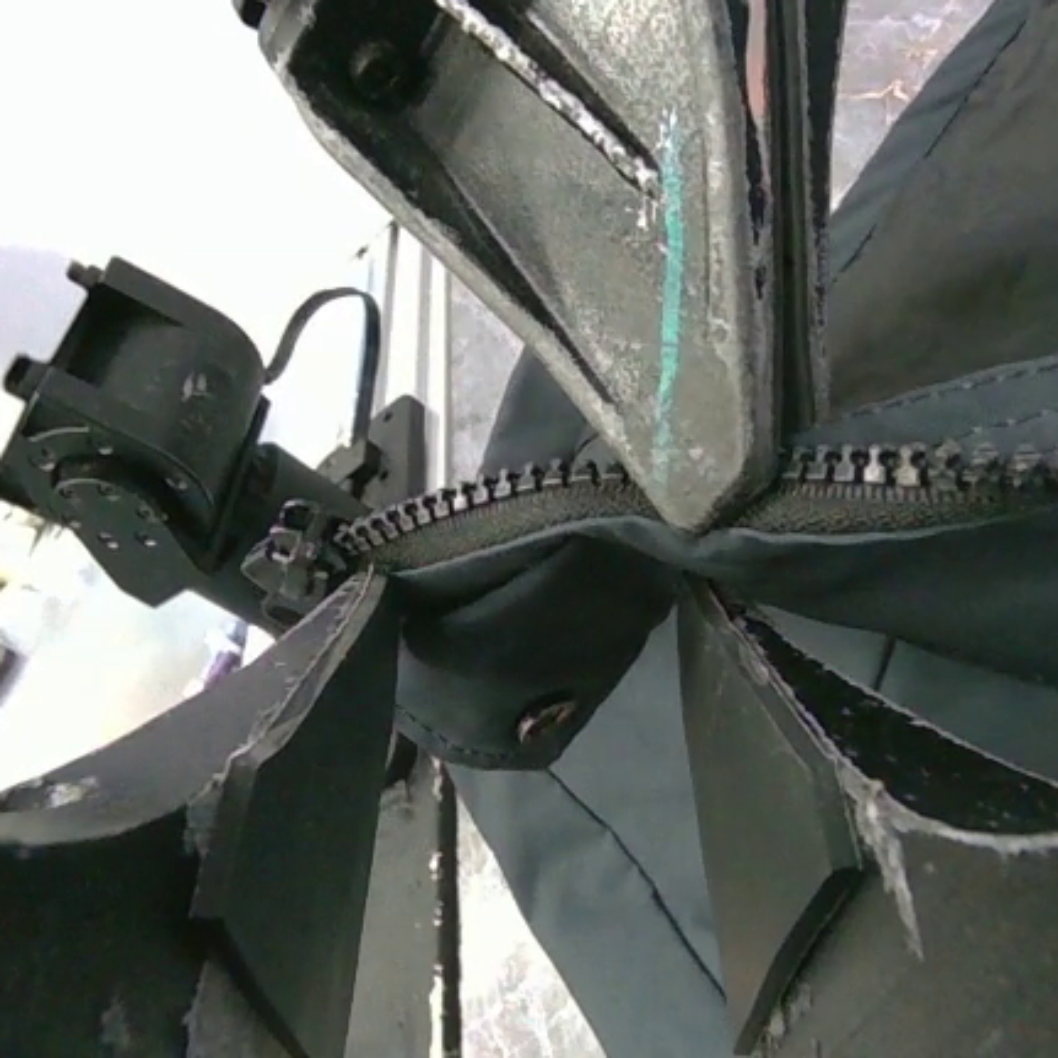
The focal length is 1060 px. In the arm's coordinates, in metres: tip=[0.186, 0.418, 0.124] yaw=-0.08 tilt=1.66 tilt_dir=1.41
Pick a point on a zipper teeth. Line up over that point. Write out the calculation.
Zipper teeth: at (880, 487)
Going straight down, the gripper lands at: (550, 603)
Error right in the image ≈ 0.054 m
Error up in the image ≈ -0.026 m (as if seen from straight overhead; perspective puts the point's pixel above the landing spot)
Image right, in the arm's axes = (cos(yaw), sin(yaw)) = (cos(-0.08), sin(-0.08)) = (0.997, -0.080)
Image up, in the arm's axes = (-sin(yaw), cos(yaw)) = (0.080, 0.997)
Move = error right · image right + error up · image up = 0.054 · (0.997, -0.080) + (-0.026) · (0.080, 0.997) = (0.052, -0.030) m
New position = tip + move = (0.186, 0.418) + (0.052, -0.030) = (0.238, 0.388) m
Distance to move = √(0.052² + (-0.030)²) = 0.060 m
Lined up before the move (within 0.02 m)? 0.060 ≥ 0.02, so no
